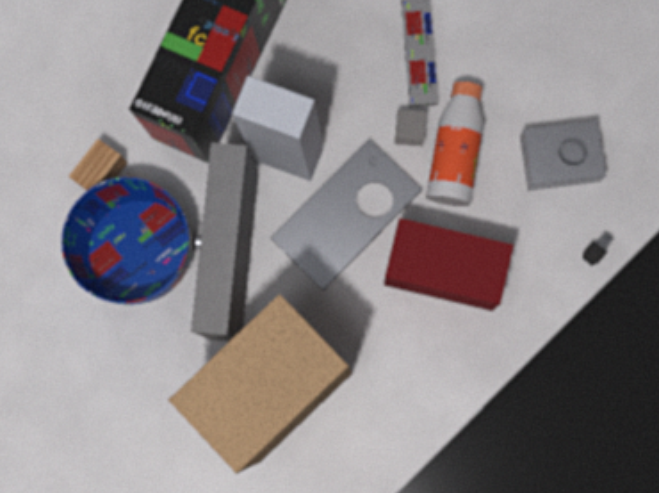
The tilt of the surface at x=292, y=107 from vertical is 90°.
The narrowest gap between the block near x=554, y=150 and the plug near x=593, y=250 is 0.052m.
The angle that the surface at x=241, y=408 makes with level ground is 0°.
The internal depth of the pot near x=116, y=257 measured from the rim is 0.070m.
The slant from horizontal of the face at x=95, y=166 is 1°.
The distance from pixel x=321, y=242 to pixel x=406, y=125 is 0.143m.
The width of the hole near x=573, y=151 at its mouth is 0.028m.
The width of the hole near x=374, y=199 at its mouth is 0.037m.
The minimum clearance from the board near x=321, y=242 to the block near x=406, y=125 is 0.015m.
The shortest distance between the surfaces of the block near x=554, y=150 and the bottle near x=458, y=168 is 0.038m.
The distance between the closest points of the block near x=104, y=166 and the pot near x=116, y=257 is 0.009m.
